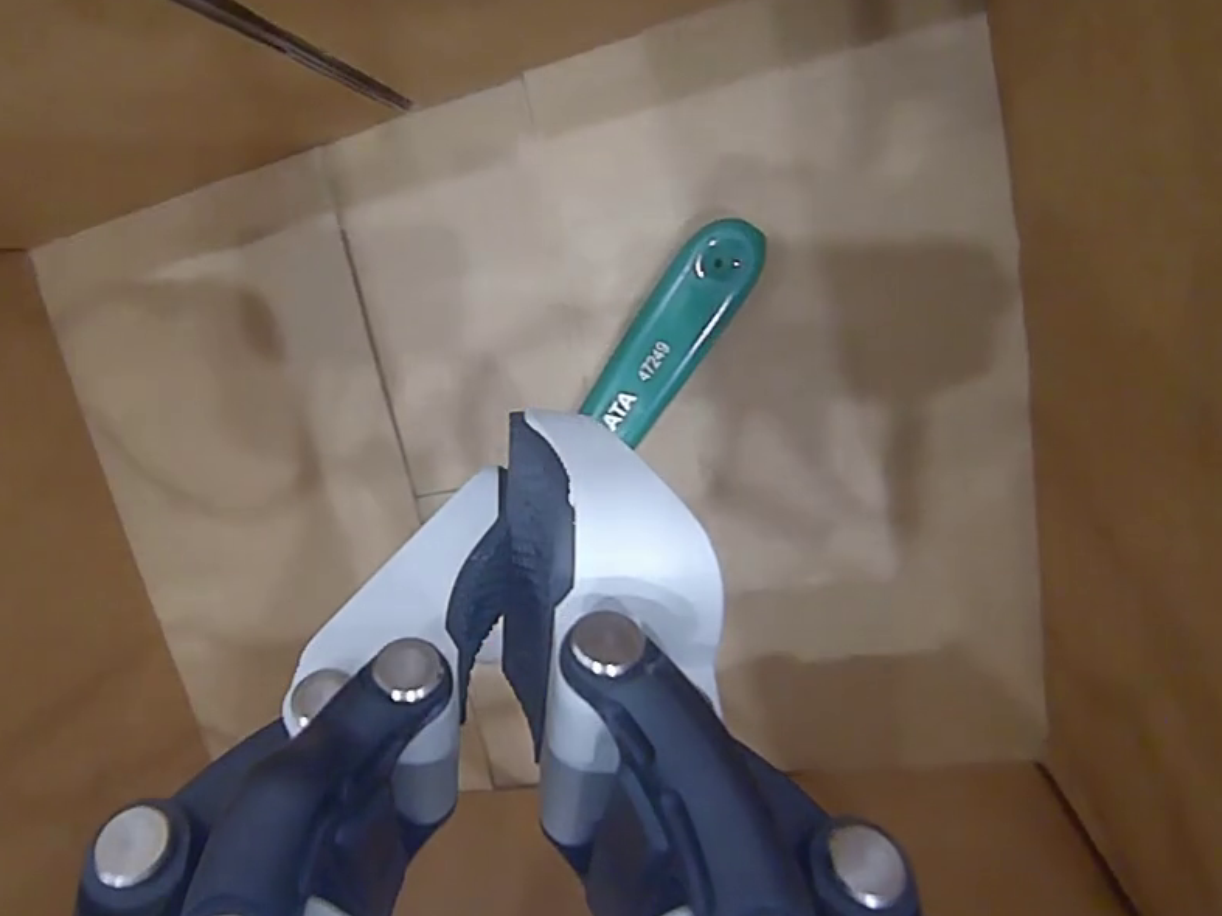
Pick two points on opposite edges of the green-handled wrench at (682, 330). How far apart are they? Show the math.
True size ~ 2.2 cm
Edges: (643, 302), (710, 350)
Size in pixels = sqrt((710 - 643)**2 + (350 - 302)**2) = 82 px
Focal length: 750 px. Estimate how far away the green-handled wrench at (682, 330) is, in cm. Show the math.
Depth = focal length * true size / size in pixels = 750 * 2.2 / 82 = 20.1 cm
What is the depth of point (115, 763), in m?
0.25
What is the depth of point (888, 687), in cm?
21.9
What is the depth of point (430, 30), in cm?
15.2
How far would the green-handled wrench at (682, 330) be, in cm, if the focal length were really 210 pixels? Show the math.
Depth = focal length * true size / size in pixels = 210 * 2.2 / 82 = 5.6 cm
